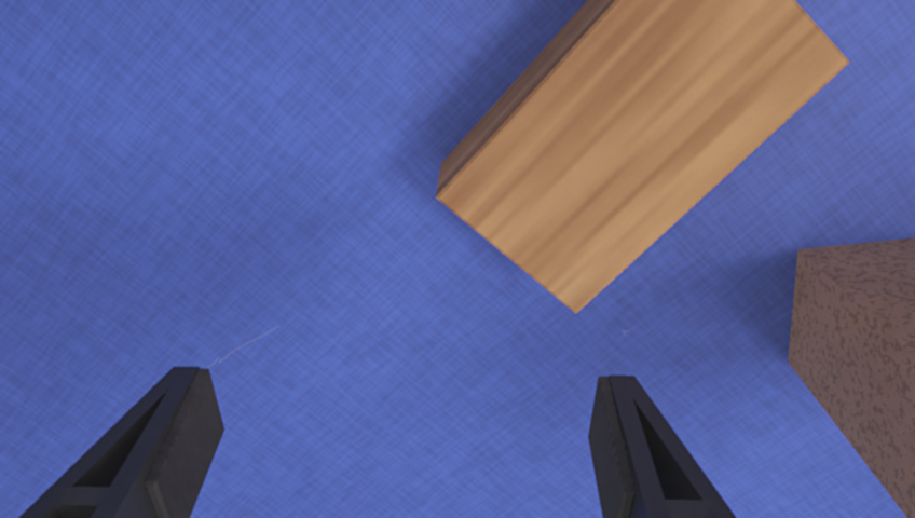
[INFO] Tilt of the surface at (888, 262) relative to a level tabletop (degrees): 90
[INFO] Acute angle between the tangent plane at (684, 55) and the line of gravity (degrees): 90
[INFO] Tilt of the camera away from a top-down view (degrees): 24
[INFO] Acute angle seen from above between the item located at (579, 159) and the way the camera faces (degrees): 38
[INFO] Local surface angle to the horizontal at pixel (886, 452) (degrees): 90
